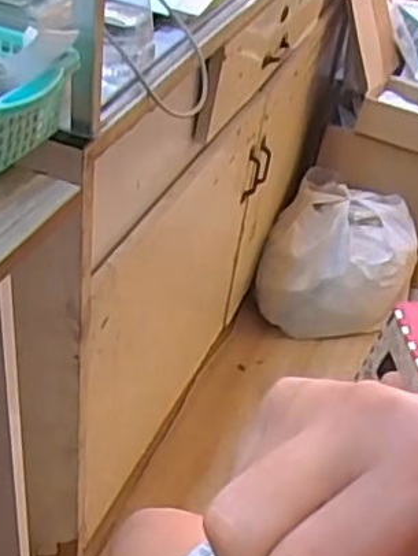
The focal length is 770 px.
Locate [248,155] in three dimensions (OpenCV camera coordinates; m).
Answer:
(0.062, -0.193, 1.263)

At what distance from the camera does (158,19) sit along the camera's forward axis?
889 mm

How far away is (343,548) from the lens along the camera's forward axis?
20.1cm

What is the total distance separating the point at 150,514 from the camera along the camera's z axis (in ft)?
2.00

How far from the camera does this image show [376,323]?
5.230 feet

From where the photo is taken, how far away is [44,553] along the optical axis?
3.449 ft

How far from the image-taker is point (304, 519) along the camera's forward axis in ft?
0.68

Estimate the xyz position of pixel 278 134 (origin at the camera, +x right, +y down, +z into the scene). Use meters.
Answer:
(0.120, -0.246, 1.384)

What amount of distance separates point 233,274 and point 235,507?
129.8cm

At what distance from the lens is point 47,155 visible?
67.6cm

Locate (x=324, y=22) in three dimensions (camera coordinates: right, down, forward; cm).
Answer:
(21.3, -47.5, 151.5)

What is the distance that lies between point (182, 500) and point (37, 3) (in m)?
0.93

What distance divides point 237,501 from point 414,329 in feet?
3.85

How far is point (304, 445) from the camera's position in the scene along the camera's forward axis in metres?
0.22

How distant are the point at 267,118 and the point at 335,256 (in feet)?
1.11

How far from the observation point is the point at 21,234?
533 mm

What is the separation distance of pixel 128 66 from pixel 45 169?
0.16 m

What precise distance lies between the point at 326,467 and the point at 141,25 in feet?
2.17
